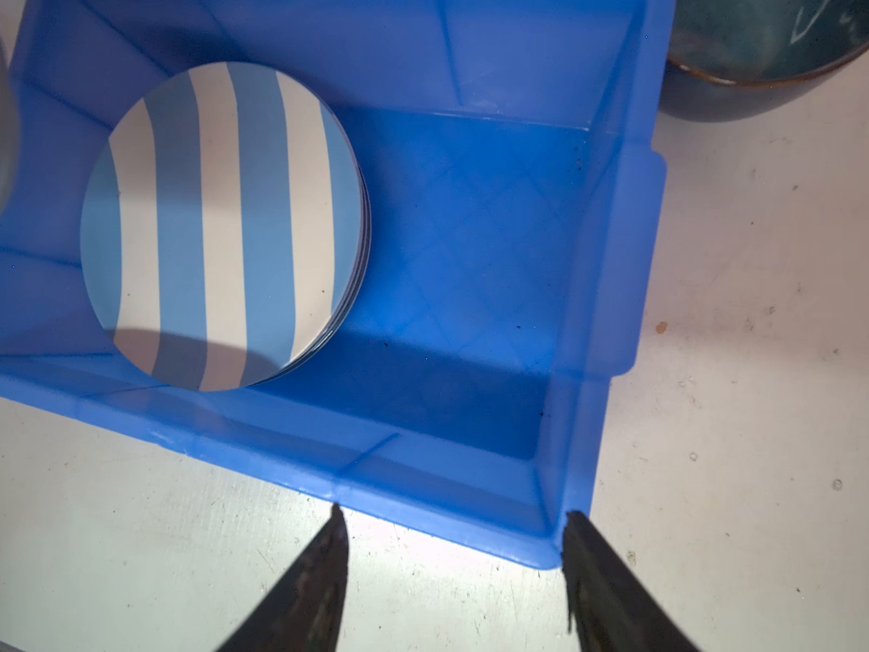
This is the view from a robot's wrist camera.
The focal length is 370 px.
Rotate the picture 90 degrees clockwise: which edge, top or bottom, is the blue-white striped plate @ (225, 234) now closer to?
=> top
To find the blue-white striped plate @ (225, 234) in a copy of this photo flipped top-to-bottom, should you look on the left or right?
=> left
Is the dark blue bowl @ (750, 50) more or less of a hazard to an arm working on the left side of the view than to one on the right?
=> less
